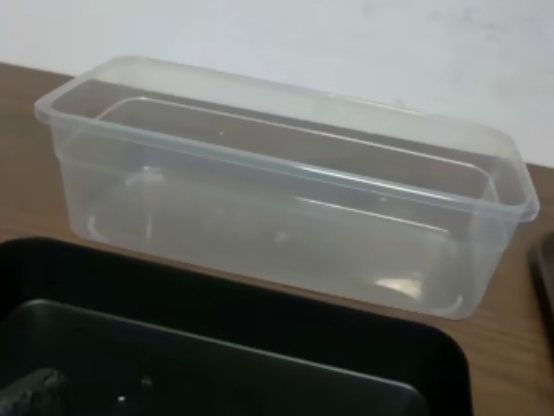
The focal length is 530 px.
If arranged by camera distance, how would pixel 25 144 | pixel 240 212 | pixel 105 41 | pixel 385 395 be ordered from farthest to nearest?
pixel 105 41, pixel 25 144, pixel 240 212, pixel 385 395

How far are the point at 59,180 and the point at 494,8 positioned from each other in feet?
1.477

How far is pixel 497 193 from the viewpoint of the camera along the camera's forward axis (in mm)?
359

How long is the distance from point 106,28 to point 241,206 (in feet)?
1.265

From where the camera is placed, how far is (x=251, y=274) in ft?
1.238

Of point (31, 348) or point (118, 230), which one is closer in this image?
point (31, 348)

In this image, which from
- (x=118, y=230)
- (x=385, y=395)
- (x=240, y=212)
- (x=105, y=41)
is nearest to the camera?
(x=385, y=395)

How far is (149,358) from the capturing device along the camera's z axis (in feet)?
1.011

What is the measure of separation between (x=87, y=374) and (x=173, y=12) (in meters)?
0.432

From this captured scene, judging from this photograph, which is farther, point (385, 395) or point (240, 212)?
point (240, 212)

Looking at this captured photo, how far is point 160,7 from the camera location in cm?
59.8

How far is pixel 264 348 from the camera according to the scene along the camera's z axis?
318 mm

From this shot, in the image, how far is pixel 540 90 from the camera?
0.557 metres

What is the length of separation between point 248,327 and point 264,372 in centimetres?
2.8

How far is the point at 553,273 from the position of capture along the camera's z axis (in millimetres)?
417

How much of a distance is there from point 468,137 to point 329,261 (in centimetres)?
15.5

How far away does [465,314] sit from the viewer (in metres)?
0.358

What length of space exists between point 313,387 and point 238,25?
0.425m

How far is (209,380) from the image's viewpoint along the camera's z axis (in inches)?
11.74

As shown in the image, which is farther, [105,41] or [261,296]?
[105,41]

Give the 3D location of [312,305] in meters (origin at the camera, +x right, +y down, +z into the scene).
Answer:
(0.020, 0.055, 0.298)

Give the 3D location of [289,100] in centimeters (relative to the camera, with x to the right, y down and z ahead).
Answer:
(1.1, -8.8, 43.7)

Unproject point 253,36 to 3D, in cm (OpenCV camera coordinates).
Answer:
(-2.5, -19.1, 59.4)
